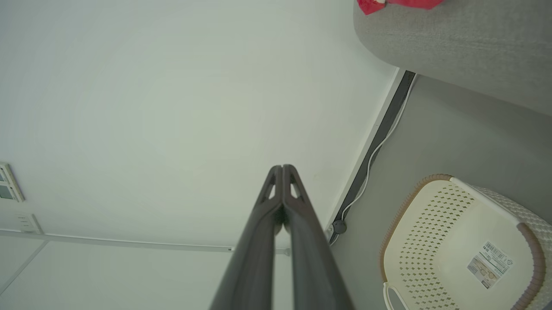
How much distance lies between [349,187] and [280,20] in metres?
0.588

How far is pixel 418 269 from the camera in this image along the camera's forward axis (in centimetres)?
46.5

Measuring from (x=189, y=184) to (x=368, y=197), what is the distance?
0.620 metres

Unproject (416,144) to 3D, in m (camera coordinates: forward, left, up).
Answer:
(0.575, -0.380, 0.029)

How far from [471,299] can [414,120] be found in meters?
0.425

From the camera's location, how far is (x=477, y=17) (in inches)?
6.21

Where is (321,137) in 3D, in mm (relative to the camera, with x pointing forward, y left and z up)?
(691, -147, 55)

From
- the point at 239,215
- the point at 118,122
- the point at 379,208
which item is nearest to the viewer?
the point at 118,122

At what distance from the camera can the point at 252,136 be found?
2.177 ft

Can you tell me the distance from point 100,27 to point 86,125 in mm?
274

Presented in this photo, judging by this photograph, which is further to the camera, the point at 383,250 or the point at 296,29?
the point at 296,29

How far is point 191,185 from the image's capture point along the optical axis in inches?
28.68

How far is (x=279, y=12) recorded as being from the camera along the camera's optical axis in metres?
0.501

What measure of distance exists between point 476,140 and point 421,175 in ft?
0.499

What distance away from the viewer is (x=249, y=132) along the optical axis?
2.147ft

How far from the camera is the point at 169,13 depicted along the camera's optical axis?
0.476 metres

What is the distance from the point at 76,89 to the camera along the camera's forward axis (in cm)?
53.3

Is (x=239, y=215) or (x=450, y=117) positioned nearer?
(x=450, y=117)

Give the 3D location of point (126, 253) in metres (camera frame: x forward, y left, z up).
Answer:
(0.787, 0.568, -0.376)

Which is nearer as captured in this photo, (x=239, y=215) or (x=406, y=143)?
(x=406, y=143)

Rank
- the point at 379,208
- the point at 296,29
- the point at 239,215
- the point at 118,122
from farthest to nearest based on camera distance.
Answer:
1. the point at 239,215
2. the point at 379,208
3. the point at 118,122
4. the point at 296,29

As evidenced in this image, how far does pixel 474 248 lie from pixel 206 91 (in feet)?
2.296

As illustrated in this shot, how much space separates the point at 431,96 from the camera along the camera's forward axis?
54.4 centimetres
